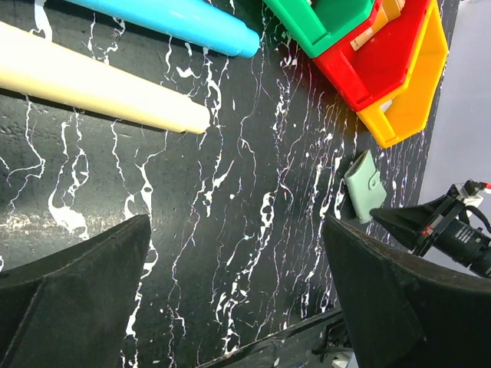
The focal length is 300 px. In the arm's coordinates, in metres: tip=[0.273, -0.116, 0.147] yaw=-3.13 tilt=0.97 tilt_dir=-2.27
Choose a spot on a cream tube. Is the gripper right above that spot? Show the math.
Cream tube: pixel (38, 68)
Going straight down, the gripper lands at: (124, 184)
Offset right in the picture ≈ -0.058 m
Offset up in the picture ≈ 0.078 m
Picture right, in the arm's axes = (cos(yaw), sin(yaw)) = (cos(-3.13), sin(-3.13)) = (-1.000, -0.012)
Picture up, in the arm's axes = (-sin(yaw), cos(yaw)) = (0.012, -1.000)
Move = offset right × picture right + offset up × picture up = -0.058 × (-1.000, -0.012) + 0.078 × (0.012, -1.000) = (0.059, -0.077) m
Goal = tip + move = (0.273, -0.116) + (0.059, -0.077) = (0.332, -0.193) m
Length of the move = √(0.059² + (-0.077)²) = 0.097 m
Lined up (within 0.02 m)? 0.097 ≥ 0.02, so no
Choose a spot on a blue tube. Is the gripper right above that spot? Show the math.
Blue tube: pixel (195, 22)
Going straight down, the gripper lands at: (124, 184)
Offset right in the picture ≈ 0.048 m
Offset up in the picture ≈ 0.124 m
Picture right, in the arm's axes = (cos(yaw), sin(yaw)) = (cos(-3.13), sin(-3.13)) = (-1.000, -0.012)
Picture up, in the arm's axes = (-sin(yaw), cos(yaw)) = (0.012, -1.000)
Move = offset right × picture right + offset up × picture up = 0.048 × (-1.000, -0.012) + 0.124 × (0.012, -1.000) = (-0.047, -0.125) m
Goal = tip + move = (0.273, -0.116) + (-0.047, -0.125) = (0.226, -0.241) m
Length of the move = √((-0.047)² + (-0.125)²) = 0.134 m
Lined up (within 0.02 m)? 0.134 ≥ 0.02, so no
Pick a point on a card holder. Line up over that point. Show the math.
Card holder: pixel (367, 193)
Going straight down, the gripper lands at: (124, 184)
Offset right in the picture ≈ 0.395 m
Offset up in the picture ≈ -0.061 m
Picture right, in the arm's axes = (cos(yaw), sin(yaw)) = (cos(-3.13), sin(-3.13)) = (-1.000, -0.012)
Picture up, in the arm's axes = (-sin(yaw), cos(yaw)) = (0.012, -1.000)
Move = offset right × picture right + offset up × picture up = 0.395 × (-1.000, -0.012) + (-0.061) × (0.012, -1.000) = (-0.396, 0.056) m
Goal = tip + move = (0.273, -0.116) + (-0.396, 0.056) = (-0.123, -0.060) m
Length of the move = √((-0.396)² + 0.056²) = 0.400 m
Lined up already (within 0.02 m)? 0.400 ≥ 0.02, so no
